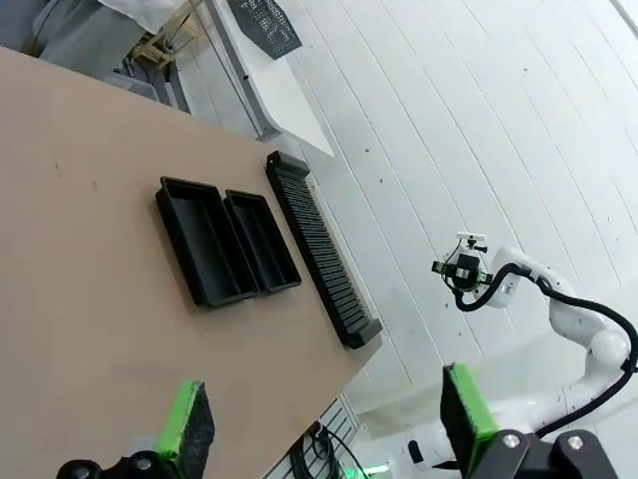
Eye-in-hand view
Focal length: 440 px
the spot at 561,264 / the spot at 94,456 distance (m): 2.00
closer to camera (the spot at 292,10 vs the spot at 589,134): spot at 589,134
depth of the spot at 421,163 (m): 2.08
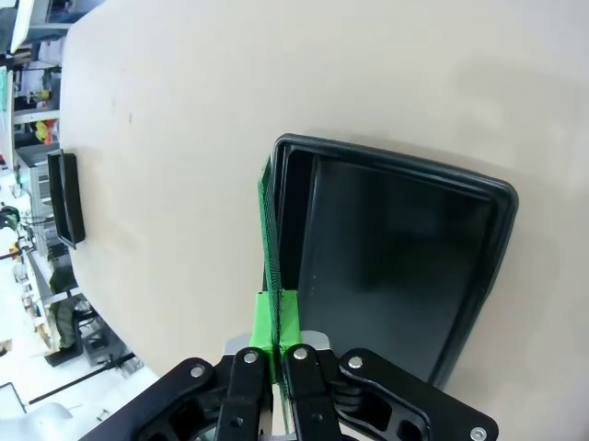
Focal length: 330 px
the tray at 396,257 / the spot at 370,199 distance (m): 0.04
closer to camera (the spot at 29,240 vs the tray at 396,257): tray at 396,257
depth of the spot at 491,356 (m): 0.17
